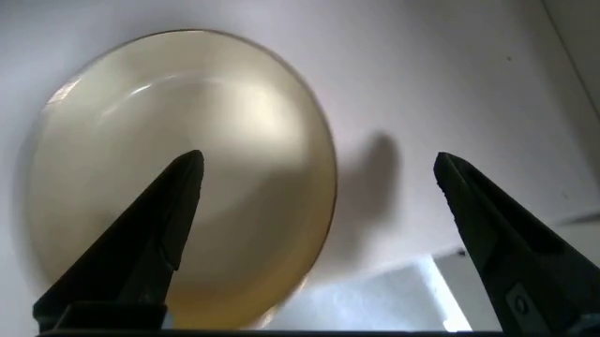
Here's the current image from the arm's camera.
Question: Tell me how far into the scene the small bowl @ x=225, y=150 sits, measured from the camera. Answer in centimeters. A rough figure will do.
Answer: It's 16 centimeters away.

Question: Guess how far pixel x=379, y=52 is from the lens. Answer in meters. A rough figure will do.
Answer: About 0.19 meters.

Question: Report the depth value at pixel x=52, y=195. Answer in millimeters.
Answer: Pixel x=52, y=195 sits about 151 millimeters away.

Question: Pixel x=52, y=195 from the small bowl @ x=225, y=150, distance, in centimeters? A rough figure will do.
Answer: 9 centimeters

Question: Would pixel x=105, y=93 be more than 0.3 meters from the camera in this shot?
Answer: no

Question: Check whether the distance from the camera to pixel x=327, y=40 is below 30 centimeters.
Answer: yes

